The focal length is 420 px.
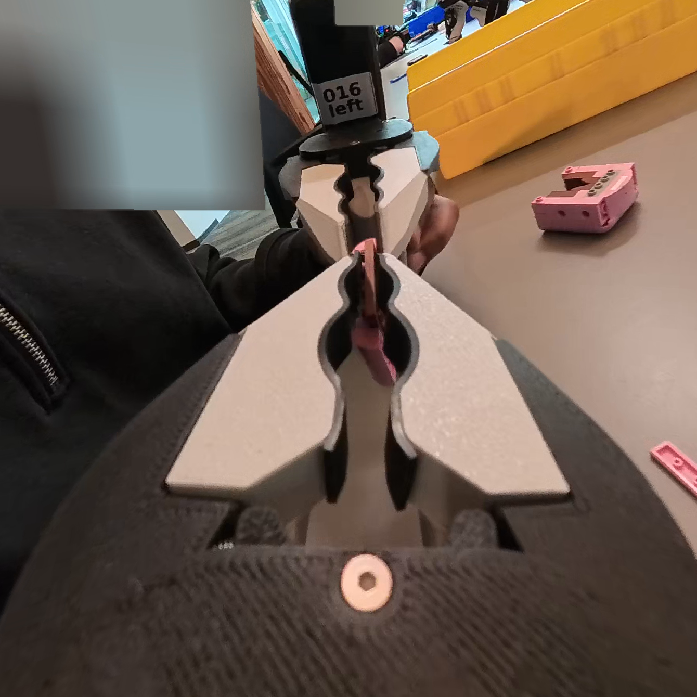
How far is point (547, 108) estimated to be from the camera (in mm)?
372

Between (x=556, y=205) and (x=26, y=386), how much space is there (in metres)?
0.30

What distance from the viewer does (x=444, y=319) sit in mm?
98

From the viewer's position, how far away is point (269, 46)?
61.45 inches

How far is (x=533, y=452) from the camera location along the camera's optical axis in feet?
0.23

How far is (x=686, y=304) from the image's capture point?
0.19 m

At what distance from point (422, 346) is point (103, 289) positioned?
9.01 inches

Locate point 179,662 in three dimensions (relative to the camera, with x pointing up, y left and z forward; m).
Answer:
(-0.032, 0.017, 0.050)

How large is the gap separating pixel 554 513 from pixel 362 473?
0.16 meters

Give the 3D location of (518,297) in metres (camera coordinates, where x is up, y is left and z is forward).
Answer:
(0.034, -0.107, 0.250)

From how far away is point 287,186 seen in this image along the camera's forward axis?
0.703 ft

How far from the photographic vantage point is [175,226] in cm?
379.4

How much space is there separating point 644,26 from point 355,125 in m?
0.29

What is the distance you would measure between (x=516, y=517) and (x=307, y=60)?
0.26m

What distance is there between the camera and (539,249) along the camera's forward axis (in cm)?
27.3

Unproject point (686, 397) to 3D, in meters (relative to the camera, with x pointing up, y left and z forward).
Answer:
(-0.018, -0.134, 0.162)

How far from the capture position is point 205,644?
51mm

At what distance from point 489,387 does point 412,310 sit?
2.8 cm
